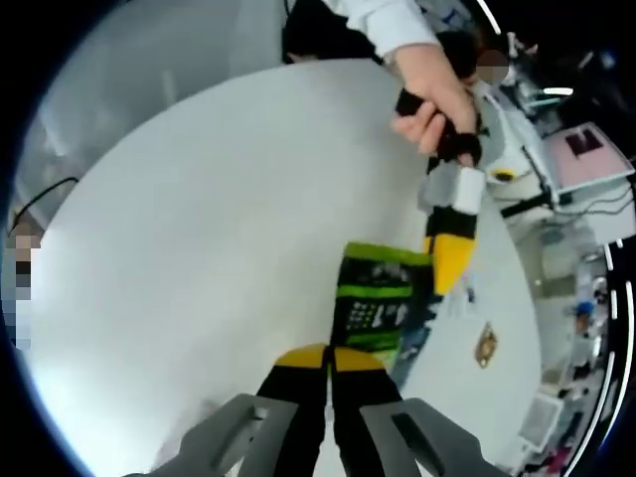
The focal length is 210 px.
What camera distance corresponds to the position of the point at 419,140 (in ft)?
0.545

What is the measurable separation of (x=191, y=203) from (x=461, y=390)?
0.407m

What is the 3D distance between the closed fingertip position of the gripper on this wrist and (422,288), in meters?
0.060

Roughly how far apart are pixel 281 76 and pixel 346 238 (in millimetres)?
250

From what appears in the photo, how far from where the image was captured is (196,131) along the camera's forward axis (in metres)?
0.166

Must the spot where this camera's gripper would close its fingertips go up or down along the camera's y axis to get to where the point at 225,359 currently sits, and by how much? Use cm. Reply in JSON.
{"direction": "down", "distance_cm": 3.5}

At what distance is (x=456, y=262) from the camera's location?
5.18 inches

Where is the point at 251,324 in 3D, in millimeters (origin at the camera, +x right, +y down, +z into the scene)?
(-63, 61, 154)

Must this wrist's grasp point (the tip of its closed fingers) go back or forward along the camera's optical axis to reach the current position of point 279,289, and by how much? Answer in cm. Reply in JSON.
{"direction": "forward", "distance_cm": 4.0}

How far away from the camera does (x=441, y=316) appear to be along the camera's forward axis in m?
0.220

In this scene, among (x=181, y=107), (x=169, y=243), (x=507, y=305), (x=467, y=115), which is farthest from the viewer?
(x=507, y=305)

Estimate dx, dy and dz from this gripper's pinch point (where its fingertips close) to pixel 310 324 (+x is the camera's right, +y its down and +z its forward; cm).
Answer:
(-2.8, 0.9, 4.2)

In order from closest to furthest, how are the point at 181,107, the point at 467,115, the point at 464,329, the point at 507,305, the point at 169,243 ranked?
the point at 467,115 < the point at 169,243 < the point at 181,107 < the point at 464,329 < the point at 507,305

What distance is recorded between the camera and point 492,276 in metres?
0.278

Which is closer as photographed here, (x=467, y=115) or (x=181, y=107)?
(x=467, y=115)

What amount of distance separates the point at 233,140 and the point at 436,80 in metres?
0.201

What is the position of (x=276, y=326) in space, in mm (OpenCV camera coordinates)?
(-44, 63, 161)

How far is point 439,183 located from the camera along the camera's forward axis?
0.136 metres

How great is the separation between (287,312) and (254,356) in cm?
4.7

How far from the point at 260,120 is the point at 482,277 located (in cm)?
37.1

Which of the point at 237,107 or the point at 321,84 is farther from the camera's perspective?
the point at 321,84

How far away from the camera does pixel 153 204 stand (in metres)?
0.140

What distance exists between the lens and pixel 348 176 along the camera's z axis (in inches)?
8.40

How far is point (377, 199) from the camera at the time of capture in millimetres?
220

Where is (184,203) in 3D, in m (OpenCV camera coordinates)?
(-0.130, -0.041, 0.152)

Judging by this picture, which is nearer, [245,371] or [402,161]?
[245,371]

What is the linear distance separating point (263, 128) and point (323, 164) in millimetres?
78
